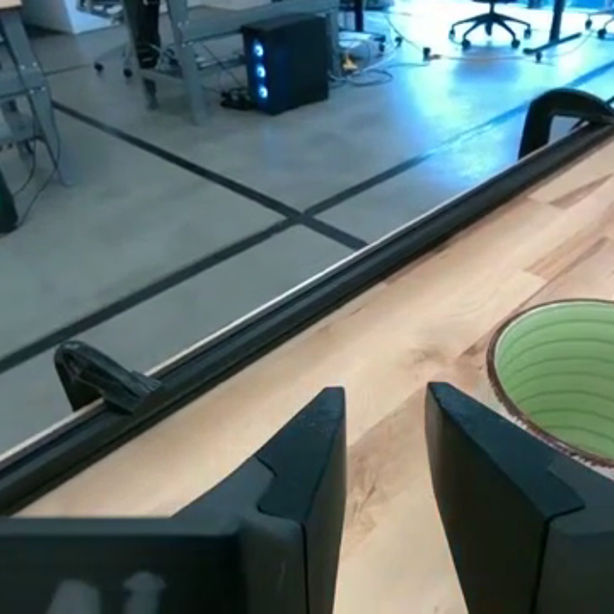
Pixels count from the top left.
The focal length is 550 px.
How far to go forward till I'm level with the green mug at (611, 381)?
Approximately 0.11m.

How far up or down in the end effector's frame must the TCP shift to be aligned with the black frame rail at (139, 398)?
Down by 0.10m.

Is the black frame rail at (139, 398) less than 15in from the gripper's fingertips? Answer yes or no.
yes

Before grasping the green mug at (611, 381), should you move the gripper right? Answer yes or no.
yes

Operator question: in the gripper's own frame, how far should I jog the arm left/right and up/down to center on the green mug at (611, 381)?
Right by 0.11m and down by 0.05m.

